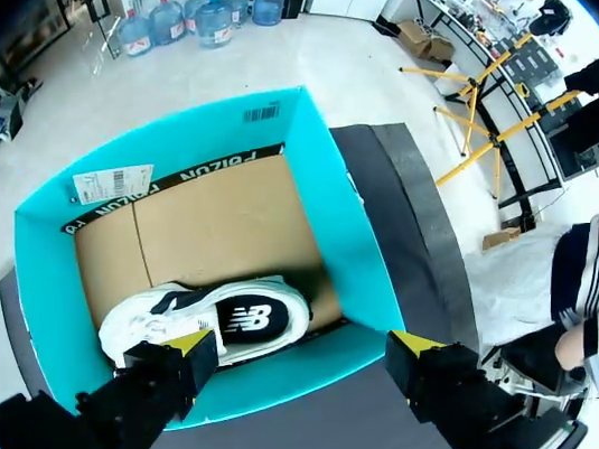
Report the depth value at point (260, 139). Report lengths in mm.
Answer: The depth is 299 millimetres.
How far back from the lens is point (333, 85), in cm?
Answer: 146.0 centimetres from the camera.
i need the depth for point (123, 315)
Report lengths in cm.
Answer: Approximately 22.0 centimetres.
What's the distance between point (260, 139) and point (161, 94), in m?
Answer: The distance is about 1.483 metres.
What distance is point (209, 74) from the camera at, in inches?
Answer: Around 51.6 inches.
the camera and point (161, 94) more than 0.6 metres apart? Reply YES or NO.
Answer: YES
